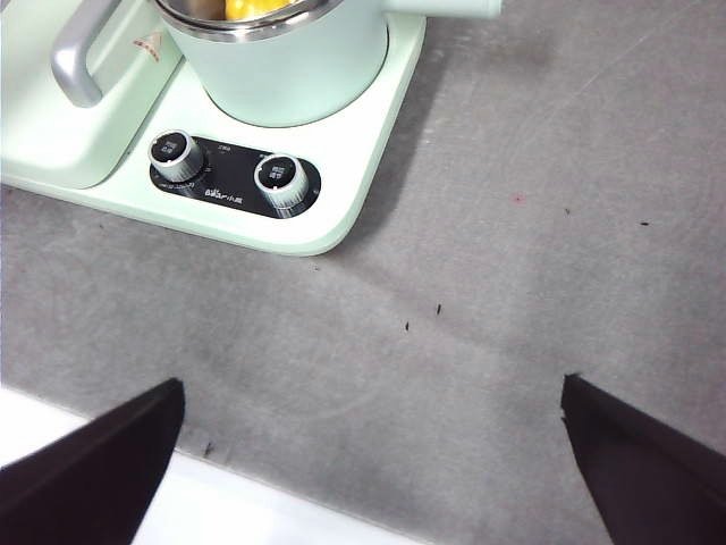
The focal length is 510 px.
The surface at (470, 302) — depth?
(a) 53.2 cm
(b) 36.9 cm
(c) 76.6 cm
(d) 25.6 cm
(b)
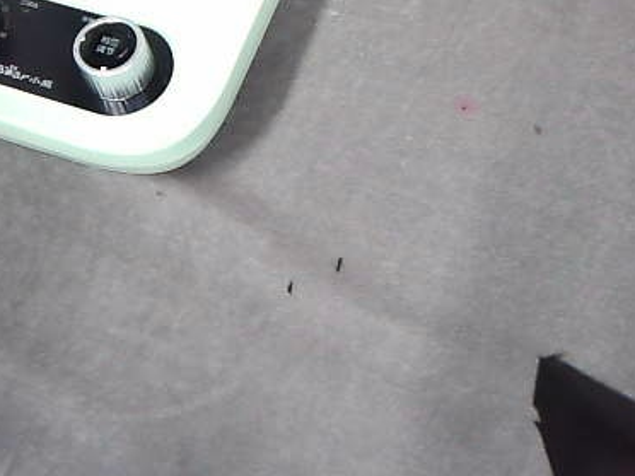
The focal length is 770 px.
The surface at (267, 40) — depth?
(a) 26.1 cm
(b) 69.3 cm
(c) 112.9 cm
(d) 42.5 cm
(d)
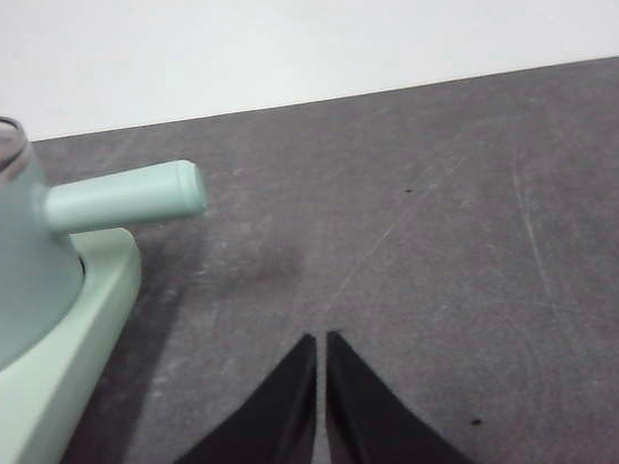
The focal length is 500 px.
The surface at (464, 398) — depth?
(a) 14.2 cm
(b) 26.7 cm
(b)
